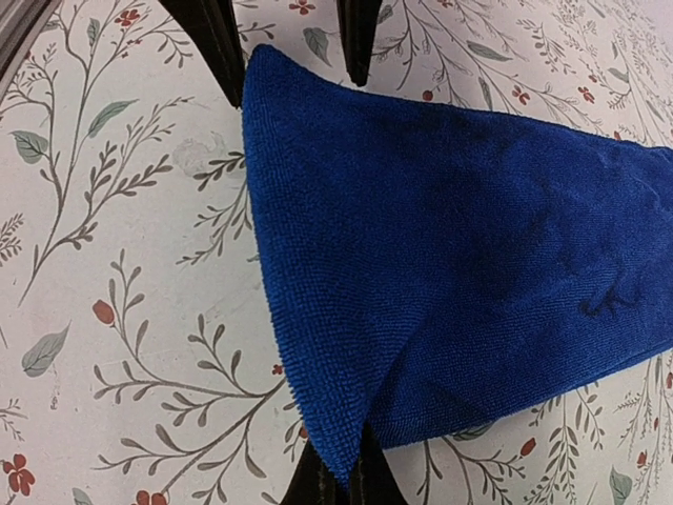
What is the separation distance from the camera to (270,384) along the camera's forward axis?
11.9 centimetres

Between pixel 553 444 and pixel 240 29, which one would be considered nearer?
pixel 553 444

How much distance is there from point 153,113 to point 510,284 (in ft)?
0.57

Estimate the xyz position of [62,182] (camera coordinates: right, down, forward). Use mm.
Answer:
(-121, -30, 123)

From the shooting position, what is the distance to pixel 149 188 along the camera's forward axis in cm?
13.0

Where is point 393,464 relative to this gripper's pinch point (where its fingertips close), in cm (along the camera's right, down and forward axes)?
(2.0, 2.8, 2.4)

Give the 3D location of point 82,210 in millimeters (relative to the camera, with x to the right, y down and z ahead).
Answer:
(-106, -16, 122)

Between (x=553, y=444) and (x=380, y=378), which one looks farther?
(x=553, y=444)

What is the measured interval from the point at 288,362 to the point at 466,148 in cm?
12.5

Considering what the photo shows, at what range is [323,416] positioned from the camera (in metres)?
0.08

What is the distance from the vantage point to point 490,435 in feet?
0.41

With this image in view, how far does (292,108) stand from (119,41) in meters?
0.12

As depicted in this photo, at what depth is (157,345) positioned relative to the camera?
115 mm

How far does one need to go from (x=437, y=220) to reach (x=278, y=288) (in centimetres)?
7.7

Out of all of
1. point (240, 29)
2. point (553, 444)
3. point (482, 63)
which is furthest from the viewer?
point (482, 63)

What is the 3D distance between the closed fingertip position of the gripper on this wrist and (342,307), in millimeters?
37

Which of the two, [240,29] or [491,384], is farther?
[240,29]

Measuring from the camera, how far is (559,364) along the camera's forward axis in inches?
5.10

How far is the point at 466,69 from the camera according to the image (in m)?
0.18

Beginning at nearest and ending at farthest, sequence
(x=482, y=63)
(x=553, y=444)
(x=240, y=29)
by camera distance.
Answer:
(x=553, y=444) < (x=240, y=29) < (x=482, y=63)

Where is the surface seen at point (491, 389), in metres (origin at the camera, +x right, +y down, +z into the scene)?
(0.059, 0.053, 0.122)

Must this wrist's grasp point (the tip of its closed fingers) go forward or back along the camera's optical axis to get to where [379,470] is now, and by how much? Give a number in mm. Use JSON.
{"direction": "back", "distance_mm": 27}

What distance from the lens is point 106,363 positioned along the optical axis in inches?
4.29

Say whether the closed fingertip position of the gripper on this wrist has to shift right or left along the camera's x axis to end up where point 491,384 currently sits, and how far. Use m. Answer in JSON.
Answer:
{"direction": "right", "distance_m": 0.057}

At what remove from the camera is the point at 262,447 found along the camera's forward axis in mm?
112

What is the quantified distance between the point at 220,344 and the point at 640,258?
0.721ft

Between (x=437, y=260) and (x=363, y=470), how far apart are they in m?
0.09
